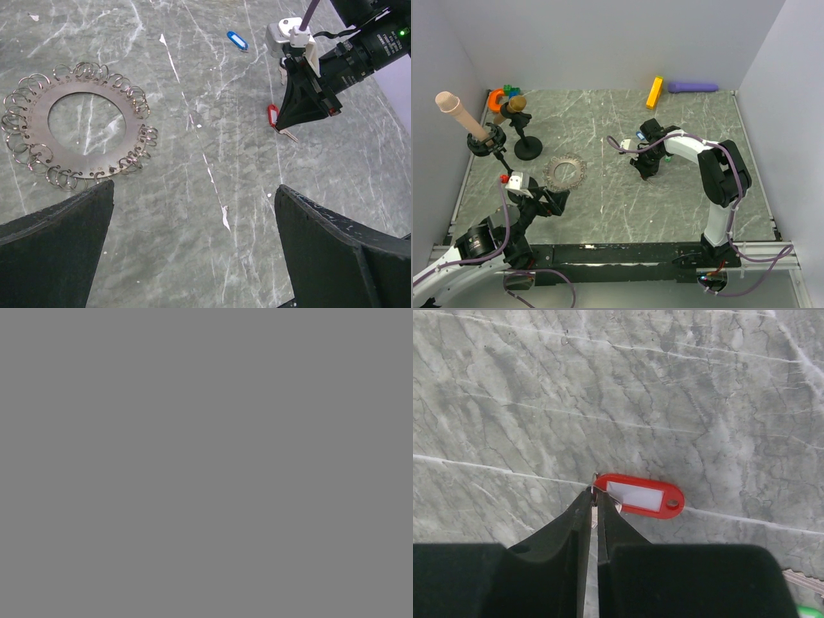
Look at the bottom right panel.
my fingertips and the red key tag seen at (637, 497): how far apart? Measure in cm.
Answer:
The straight-line distance between the gripper tips and the red key tag seen at (637, 497) is 2.3 cm.
